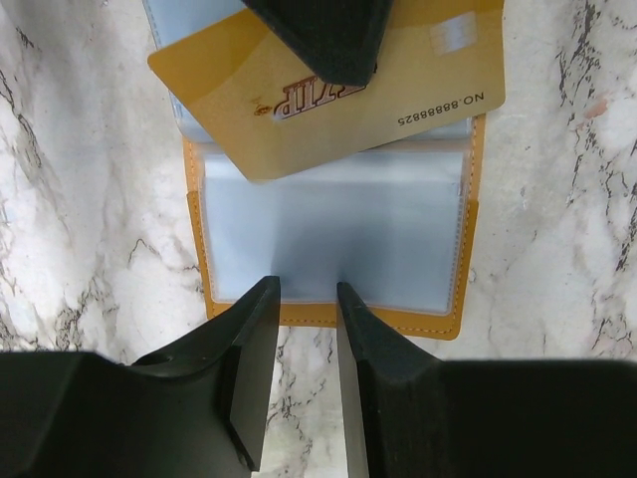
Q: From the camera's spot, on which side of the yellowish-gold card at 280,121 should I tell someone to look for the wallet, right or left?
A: Right
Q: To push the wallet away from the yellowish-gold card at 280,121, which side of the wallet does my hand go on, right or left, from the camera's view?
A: Left
